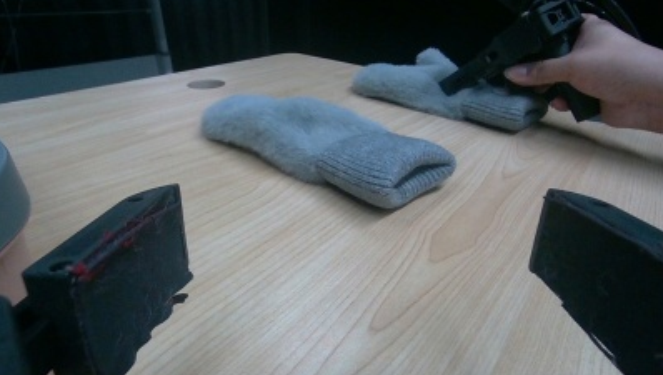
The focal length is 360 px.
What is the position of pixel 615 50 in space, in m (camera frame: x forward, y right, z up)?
(0.293, 0.228, 0.110)

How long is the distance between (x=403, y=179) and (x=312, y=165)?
65 millimetres

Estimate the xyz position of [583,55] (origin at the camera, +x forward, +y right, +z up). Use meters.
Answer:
(0.306, 0.212, 0.111)

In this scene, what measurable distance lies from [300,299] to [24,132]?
0.330m

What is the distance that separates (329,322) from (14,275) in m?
0.114

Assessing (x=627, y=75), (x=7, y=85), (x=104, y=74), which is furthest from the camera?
(x=104, y=74)

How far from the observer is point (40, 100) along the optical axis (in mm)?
409

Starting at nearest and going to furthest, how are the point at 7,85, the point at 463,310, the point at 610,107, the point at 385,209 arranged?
the point at 463,310
the point at 385,209
the point at 610,107
the point at 7,85

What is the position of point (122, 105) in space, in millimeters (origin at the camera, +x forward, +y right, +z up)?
(402, -236, 92)

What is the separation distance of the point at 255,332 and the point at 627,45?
0.350 meters

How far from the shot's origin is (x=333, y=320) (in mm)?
160

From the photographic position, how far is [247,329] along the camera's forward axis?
0.154 meters

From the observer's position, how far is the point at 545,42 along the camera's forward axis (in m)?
0.326

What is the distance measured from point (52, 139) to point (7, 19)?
2.401ft

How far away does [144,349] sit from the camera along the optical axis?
0.144 meters

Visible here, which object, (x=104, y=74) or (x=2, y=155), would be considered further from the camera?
(x=104, y=74)

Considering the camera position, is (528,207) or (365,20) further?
(365,20)

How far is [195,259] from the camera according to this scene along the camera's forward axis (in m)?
0.192

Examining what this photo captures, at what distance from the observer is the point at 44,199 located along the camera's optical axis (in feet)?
0.768

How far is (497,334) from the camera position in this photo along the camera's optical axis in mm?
158

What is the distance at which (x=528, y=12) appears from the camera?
13.04 inches

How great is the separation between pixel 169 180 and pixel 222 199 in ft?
0.166

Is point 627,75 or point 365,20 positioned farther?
point 365,20
